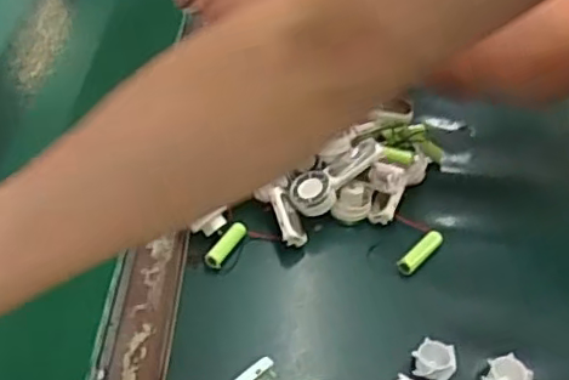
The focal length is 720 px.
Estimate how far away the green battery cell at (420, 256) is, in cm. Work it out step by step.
Edges: (440, 232), (400, 273)
Physical span ≈ 5.1 cm
Span in the image = √((440 - 400)² + (273 - 232)²) = 57 px
Depth = focal length × physical span / span in the image = 720 × 5.1 / 57 = 64.4 cm
